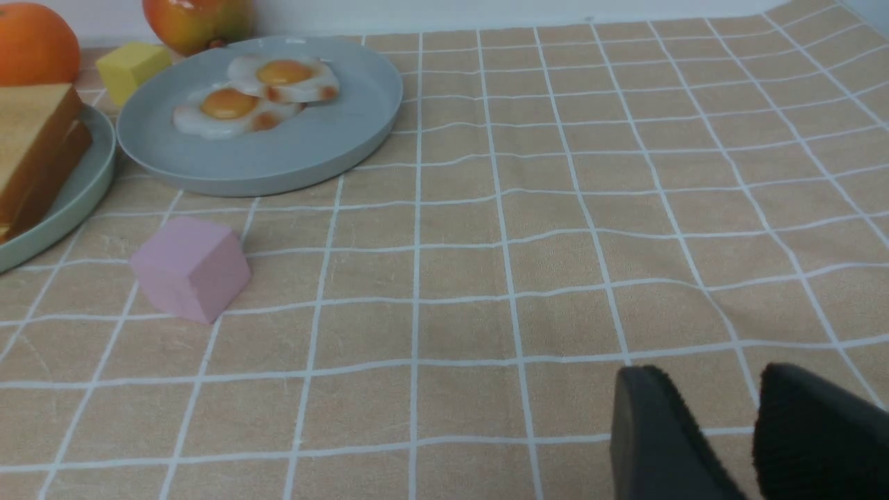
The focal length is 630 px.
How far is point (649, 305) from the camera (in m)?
0.302
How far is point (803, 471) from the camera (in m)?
0.098
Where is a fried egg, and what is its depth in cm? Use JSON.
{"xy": [285, 80], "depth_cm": 45.1}
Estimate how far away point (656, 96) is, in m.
0.447
